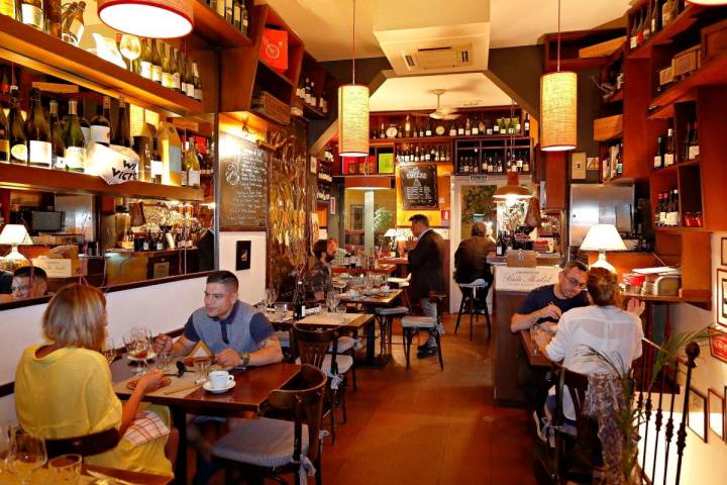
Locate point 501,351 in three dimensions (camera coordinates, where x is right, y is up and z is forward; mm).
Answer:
(1248, -983, 5031)

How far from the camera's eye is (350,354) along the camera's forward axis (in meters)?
5.48

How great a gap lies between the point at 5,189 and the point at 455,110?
847 cm

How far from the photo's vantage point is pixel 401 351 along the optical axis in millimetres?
7281

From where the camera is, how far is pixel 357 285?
7004mm

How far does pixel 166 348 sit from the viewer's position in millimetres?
3162

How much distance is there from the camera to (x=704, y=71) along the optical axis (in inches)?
140

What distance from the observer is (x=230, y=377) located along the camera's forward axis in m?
2.70

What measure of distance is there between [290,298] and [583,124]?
3875 mm

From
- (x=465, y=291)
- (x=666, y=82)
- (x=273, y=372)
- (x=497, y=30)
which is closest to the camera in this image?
(x=273, y=372)

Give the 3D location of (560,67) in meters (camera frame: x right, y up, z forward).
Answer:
(2.25, 2.00, 6.34)

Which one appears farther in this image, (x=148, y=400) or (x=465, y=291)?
(x=465, y=291)

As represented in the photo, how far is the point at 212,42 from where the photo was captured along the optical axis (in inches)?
180

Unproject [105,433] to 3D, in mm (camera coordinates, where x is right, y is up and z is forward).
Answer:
(-995, -738, 2143)

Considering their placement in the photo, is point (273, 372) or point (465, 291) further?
point (465, 291)

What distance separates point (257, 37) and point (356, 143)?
3.95 feet

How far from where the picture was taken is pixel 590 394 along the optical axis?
2.78m

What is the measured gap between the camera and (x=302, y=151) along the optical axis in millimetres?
6750

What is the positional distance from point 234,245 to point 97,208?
1.71 meters

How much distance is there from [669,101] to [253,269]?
154 inches

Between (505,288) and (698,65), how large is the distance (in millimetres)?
2270

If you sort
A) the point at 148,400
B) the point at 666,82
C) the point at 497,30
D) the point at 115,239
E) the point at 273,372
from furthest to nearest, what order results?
the point at 497,30 > the point at 666,82 > the point at 115,239 > the point at 273,372 > the point at 148,400
